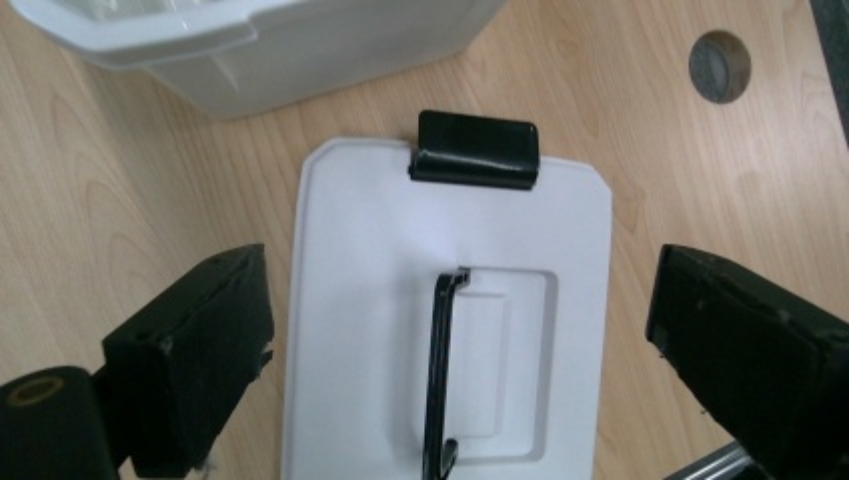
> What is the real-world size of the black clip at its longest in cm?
About 6.3 cm.
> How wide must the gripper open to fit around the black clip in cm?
Around 3.6 cm, I'd say.
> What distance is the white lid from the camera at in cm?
About 22.6 cm from the camera.
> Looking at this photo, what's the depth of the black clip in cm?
It's 22.3 cm away.
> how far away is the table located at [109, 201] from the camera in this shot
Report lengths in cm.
That's 22.6 cm.
